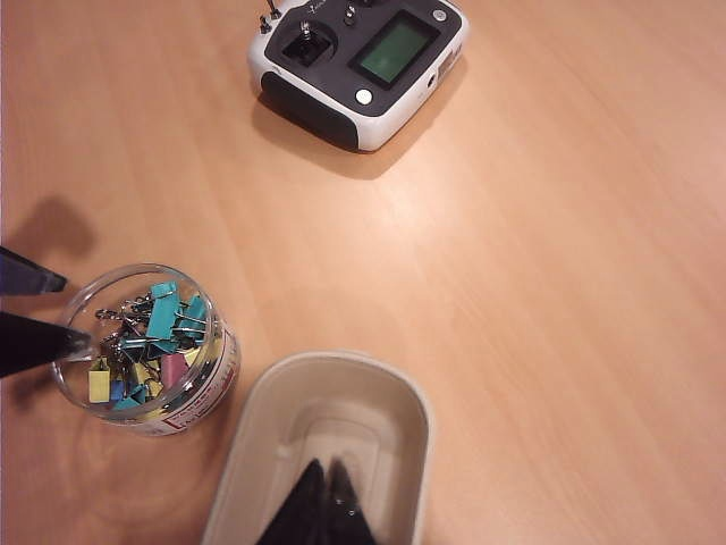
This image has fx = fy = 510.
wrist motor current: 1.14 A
Depth reading at the surface at (117, 167)?
Answer: 464 mm.
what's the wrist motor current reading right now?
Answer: 1.14 A
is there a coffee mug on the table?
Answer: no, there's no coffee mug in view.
From where the camera sits, does the jar @ (149, 348) lie nearer than the surface at (631, 45)? (Y/N)
Answer: Y.
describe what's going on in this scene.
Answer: a wooden-looking table holds a clear round container of colourful binder clips, a beige open container and a white and black remote controller with a small screen. dark gripper fingers reach in from the left edge over the clips, and another dark pointed pair shows at the bottom over the beige container.
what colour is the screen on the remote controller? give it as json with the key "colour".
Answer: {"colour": "green"}
